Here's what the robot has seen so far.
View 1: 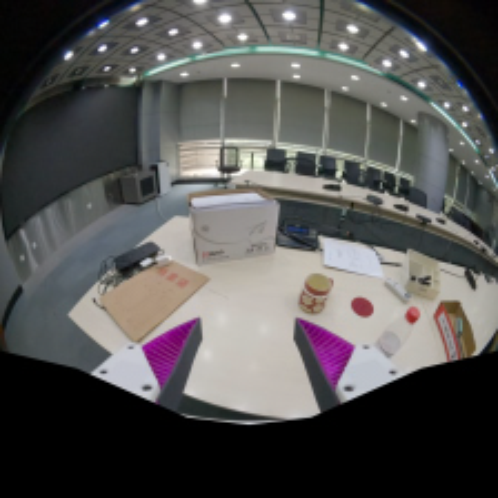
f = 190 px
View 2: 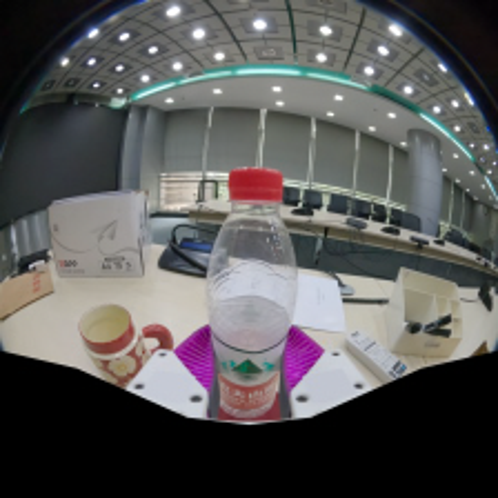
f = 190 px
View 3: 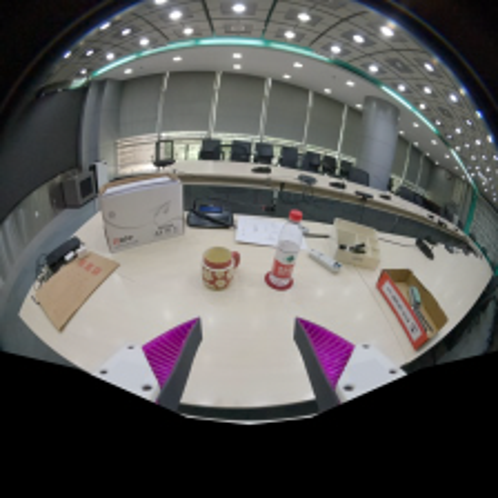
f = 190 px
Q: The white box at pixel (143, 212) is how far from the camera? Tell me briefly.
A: About 60.0 cm.
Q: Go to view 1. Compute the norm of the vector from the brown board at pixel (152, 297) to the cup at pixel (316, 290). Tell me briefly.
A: Straight line: 49.9 cm.
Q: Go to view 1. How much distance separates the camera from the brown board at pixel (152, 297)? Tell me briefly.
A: About 55.2 cm from the camera.
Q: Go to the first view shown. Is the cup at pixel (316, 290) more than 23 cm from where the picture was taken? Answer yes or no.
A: Yes.
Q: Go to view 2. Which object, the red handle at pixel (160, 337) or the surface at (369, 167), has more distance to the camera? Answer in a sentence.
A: I think the surface at (369, 167).
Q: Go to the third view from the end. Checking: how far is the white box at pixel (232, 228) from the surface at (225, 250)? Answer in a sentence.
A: I'd say 9.2 cm.
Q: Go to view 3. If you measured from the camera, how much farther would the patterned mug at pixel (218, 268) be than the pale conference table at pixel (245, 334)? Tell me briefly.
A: Something like 7.3 cm.
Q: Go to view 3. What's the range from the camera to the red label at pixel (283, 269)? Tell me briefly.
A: 52.9 cm from the camera.
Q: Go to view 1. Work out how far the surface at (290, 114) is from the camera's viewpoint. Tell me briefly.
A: Approximately 414.5 cm.
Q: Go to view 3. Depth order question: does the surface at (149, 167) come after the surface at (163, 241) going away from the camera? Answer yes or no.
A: Yes.
